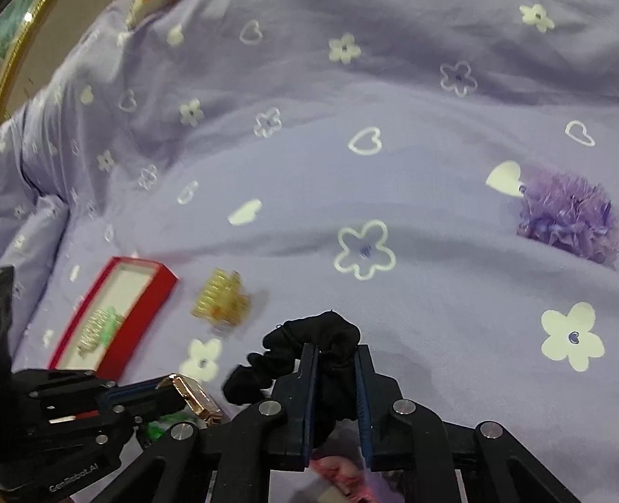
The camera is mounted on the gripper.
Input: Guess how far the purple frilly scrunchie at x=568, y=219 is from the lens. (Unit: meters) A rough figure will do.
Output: 0.12
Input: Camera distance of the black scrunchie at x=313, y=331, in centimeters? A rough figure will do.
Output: 12
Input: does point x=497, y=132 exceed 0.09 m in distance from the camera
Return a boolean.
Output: true
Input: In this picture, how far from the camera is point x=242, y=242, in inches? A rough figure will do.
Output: 10
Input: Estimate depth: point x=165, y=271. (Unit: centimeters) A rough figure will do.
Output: 27
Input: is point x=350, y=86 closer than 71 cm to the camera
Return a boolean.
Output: true
